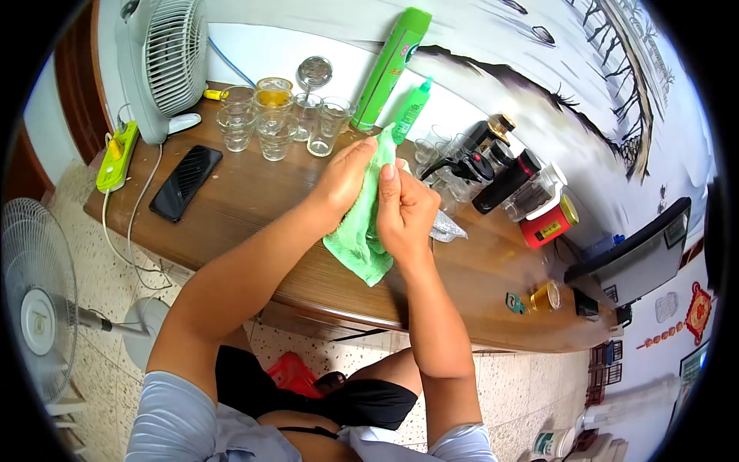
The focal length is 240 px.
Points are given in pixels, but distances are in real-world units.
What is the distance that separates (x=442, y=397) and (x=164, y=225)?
0.513 metres

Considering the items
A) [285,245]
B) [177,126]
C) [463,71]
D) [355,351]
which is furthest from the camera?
[355,351]

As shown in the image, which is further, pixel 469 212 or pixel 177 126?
pixel 469 212

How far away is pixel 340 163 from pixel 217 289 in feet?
0.691

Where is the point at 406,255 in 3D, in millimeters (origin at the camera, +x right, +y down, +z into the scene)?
(54, 23, 292)

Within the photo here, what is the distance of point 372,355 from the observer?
3.616ft

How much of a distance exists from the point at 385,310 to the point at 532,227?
0.550 meters

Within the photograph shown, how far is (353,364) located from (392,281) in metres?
0.862

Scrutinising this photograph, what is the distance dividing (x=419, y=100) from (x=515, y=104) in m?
0.267

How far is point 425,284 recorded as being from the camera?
0.304 meters

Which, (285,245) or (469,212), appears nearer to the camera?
(285,245)

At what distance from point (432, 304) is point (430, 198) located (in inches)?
5.70

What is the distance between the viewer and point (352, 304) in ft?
1.149

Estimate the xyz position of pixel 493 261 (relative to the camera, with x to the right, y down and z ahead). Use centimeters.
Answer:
(33.2, 6.3, 53.6)

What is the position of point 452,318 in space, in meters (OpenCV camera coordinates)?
(0.130, 0.120, 0.313)

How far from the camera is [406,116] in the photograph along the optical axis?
1.653 feet

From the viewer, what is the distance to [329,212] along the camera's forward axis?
277 millimetres

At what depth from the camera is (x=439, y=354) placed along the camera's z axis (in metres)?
0.303

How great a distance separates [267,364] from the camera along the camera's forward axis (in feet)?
2.862

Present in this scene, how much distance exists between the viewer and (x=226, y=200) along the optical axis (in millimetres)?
336

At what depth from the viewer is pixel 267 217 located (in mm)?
357

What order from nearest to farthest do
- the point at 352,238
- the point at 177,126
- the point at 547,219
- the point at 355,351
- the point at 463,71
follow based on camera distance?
the point at 352,238 → the point at 177,126 → the point at 463,71 → the point at 547,219 → the point at 355,351
